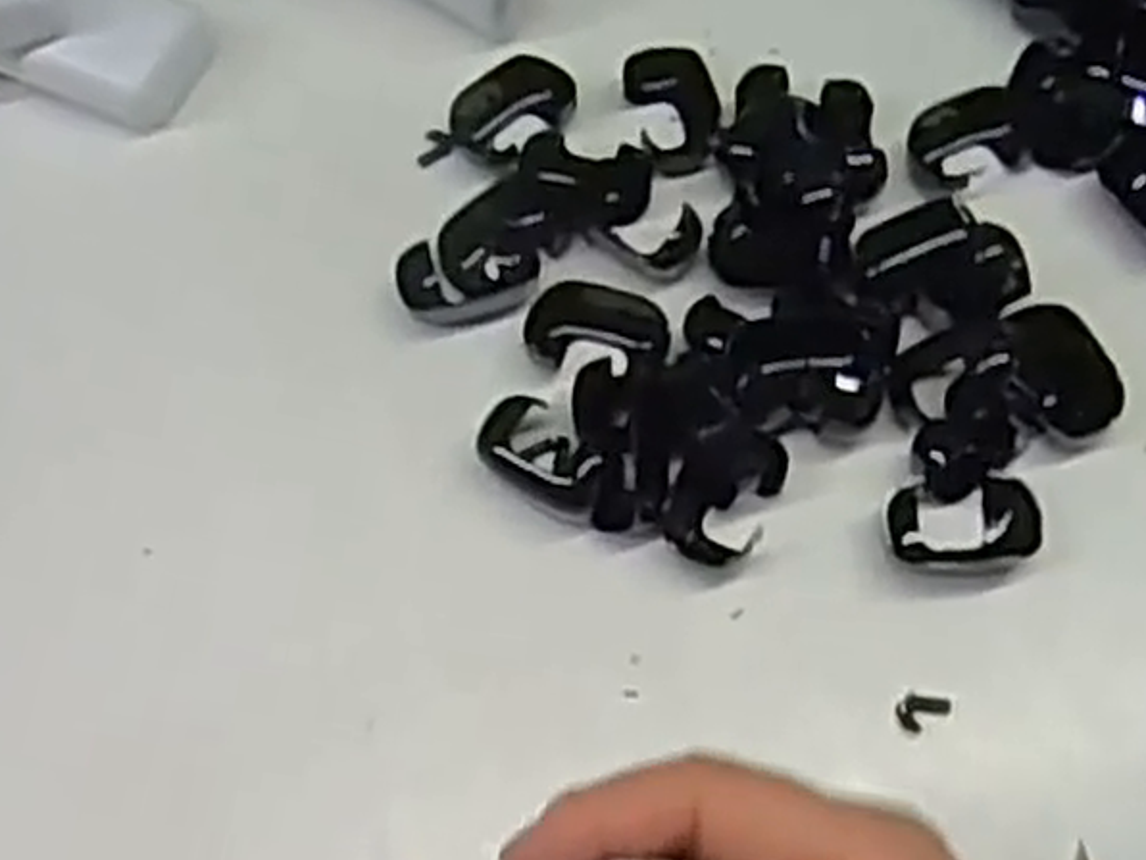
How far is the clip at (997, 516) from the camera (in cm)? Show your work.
Edges: (886, 532), (1043, 518)
True span ~ 4.4 cm
Span in the image = sqrt((1043 - 886)**2 + (532 - 518)**2) = 158 px
Focal length ~ 1470 px
Distance from the camera = focal length * true span / span in the image = 1470 * 4.4 / 158 = 40.9 cm
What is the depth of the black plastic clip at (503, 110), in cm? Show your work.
Edges: (419, 166), (563, 68)
True span ~ 5.7 cm
Span in the image = sqrt((563 - 419)**2 + (166 - 68)**2) = 174 px
Distance from the camera = focal length * true span / span in the image = 1470 * 5.7 / 174 = 48.2 cm
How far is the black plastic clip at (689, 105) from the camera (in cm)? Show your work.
Edges: (646, 48), (699, 171)
True span ~ 4.4 cm
Span in the image = sqrt((699 - 646)**2 + (171 - 48)**2) = 134 px
Distance from the camera = focal length * true span / span in the image = 1470 * 4.4 / 134 = 48.3 cm
